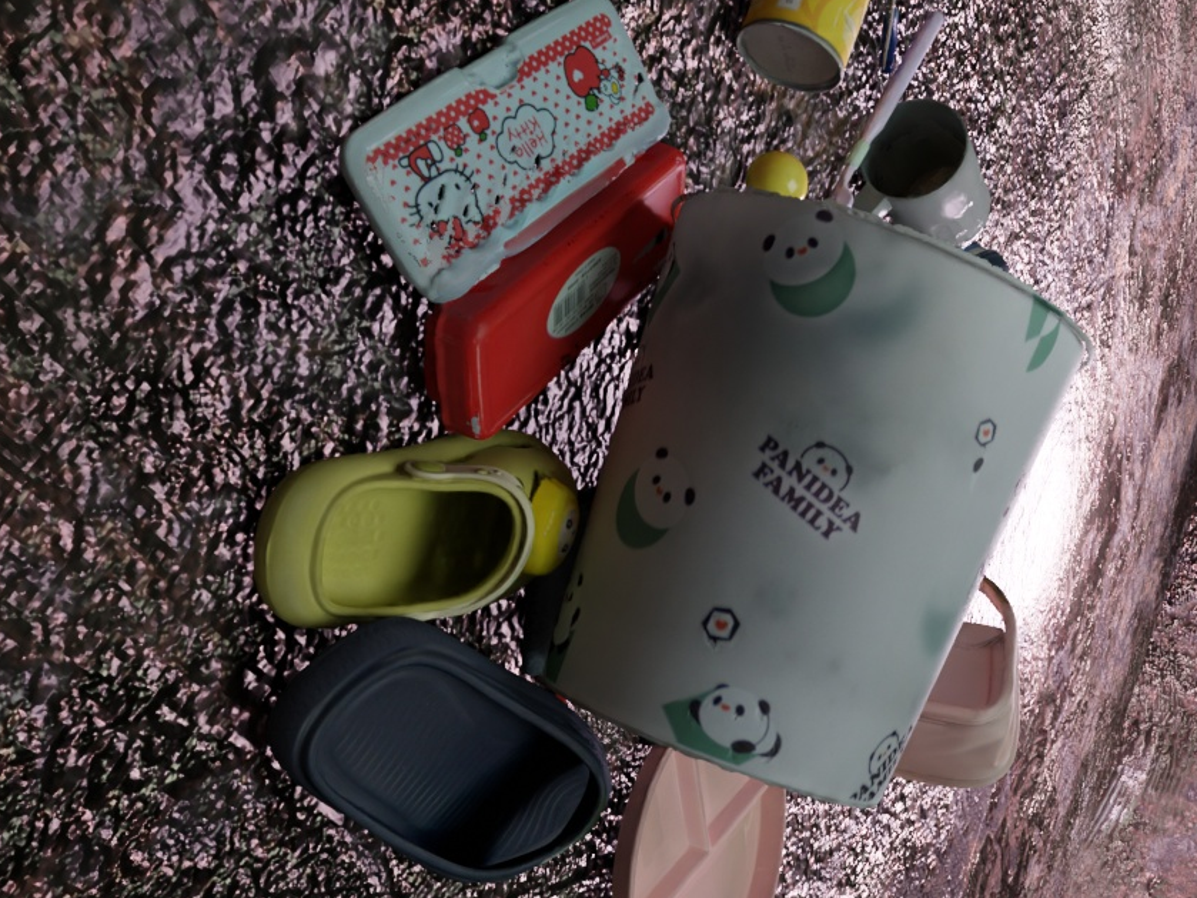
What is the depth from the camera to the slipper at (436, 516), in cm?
60.2
